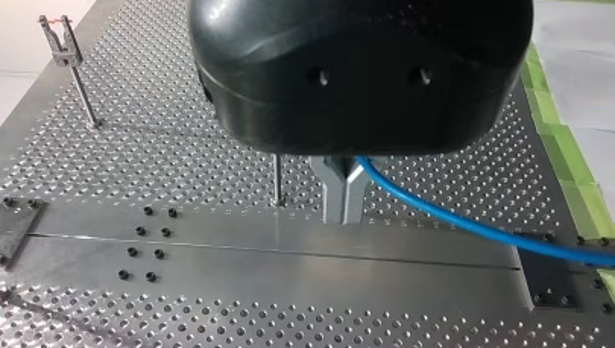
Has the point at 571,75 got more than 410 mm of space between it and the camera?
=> Yep.
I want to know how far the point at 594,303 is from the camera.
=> 505 mm.
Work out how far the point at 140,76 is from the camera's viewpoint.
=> 762 mm.
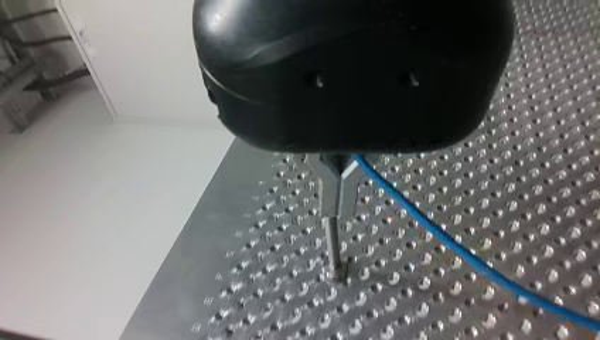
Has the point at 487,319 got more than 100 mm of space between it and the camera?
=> Yep.
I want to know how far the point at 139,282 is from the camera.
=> 1199 mm.
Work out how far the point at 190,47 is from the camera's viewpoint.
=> 1417 mm.
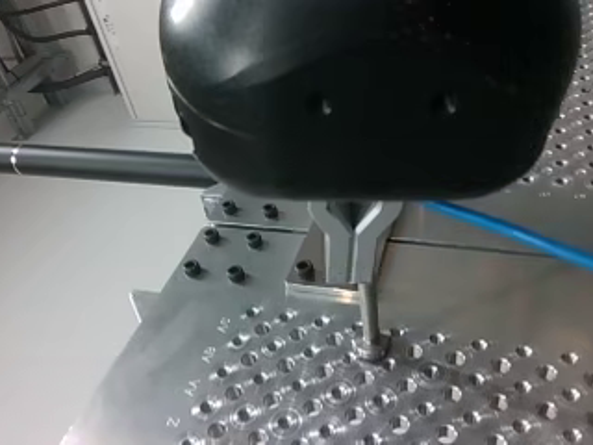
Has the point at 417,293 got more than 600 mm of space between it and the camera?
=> Nope.
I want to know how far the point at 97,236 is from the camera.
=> 1576 mm.
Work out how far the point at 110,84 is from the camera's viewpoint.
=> 2227 mm.
